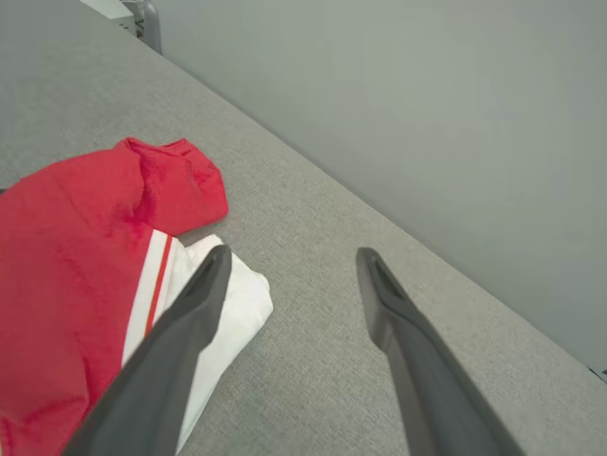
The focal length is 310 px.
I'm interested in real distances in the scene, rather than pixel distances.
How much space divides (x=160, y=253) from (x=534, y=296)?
572 mm

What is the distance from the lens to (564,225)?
16.74 inches

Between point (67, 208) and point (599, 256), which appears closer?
point (67, 208)

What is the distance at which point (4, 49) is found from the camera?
0.280 m

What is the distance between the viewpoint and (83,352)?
0.154 m

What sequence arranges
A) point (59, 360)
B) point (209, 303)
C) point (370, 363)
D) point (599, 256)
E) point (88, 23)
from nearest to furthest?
point (209, 303) < point (59, 360) < point (370, 363) < point (88, 23) < point (599, 256)

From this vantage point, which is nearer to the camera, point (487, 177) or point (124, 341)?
point (124, 341)

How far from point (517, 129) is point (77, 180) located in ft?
1.496

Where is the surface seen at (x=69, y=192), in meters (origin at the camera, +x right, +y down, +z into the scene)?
(-0.127, -0.019, 0.158)

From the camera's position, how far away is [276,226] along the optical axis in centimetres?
26.4

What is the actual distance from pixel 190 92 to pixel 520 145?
402 mm

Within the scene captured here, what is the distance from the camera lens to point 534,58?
33.6 centimetres

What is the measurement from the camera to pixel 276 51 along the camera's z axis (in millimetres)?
515

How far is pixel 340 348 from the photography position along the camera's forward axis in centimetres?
22.5

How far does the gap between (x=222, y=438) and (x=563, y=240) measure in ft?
1.612

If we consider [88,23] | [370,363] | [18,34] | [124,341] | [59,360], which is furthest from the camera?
[88,23]

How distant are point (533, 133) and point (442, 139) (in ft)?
0.343

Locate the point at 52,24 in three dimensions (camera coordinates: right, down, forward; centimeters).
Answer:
(-28.9, -23.5, 32.4)

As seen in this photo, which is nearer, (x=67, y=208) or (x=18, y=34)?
(x=67, y=208)

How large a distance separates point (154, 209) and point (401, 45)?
37.6 centimetres

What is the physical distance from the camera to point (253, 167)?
0.970ft

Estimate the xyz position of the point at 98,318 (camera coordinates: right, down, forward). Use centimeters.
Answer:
(-11.2, 5.0, 16.0)

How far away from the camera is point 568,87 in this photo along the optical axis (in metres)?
0.335
